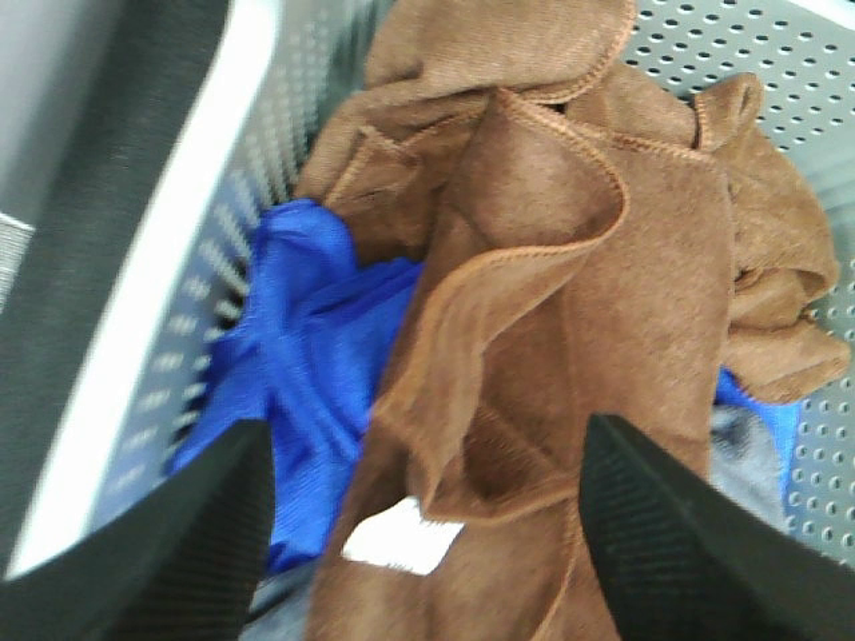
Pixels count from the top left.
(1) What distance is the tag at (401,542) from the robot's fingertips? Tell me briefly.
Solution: Something like 8.6 cm.
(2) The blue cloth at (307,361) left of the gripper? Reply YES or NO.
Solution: YES
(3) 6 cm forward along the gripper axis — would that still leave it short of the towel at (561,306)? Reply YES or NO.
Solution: YES
